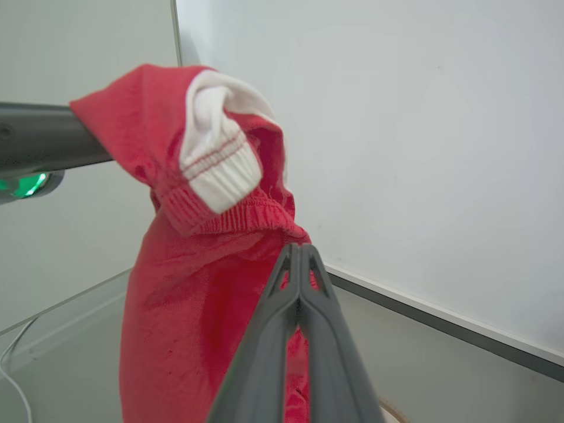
Prompt: What's the z-distance of the spot at pixel (231,246) from the camera? A rough figure will do.
Response: 0.11 m.

Prompt: Tell me the distance between the spot at pixel (547,398) and the white ribbed cuff at pixel (227,177). A rough figure will do.
Response: 0.79 m.

Prompt: how far away is the spot at pixel (455,328) from the camera in this shot
A rough figure will do.
Response: 0.67 m.

